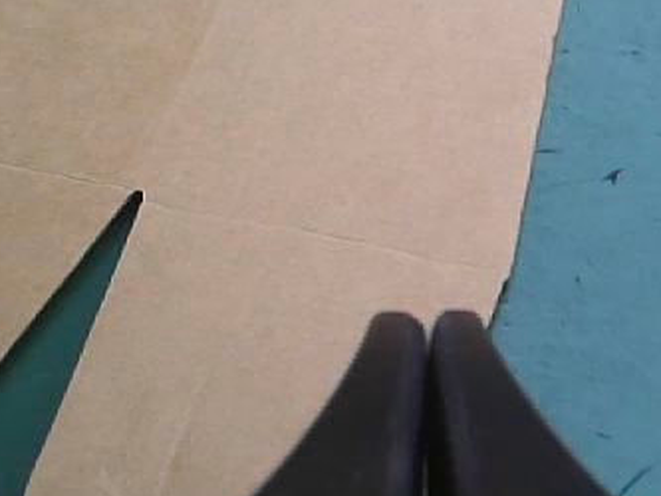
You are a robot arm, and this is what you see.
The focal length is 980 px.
- Is the notch at pixel (132, 209) more than 12cm from where the picture was taken? Return a boolean.
= True
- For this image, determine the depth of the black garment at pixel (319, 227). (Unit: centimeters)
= Not in the image.
- the spot at pixel (237, 114) further than 50cm from cam
Return a boolean.
= False
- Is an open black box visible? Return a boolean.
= False
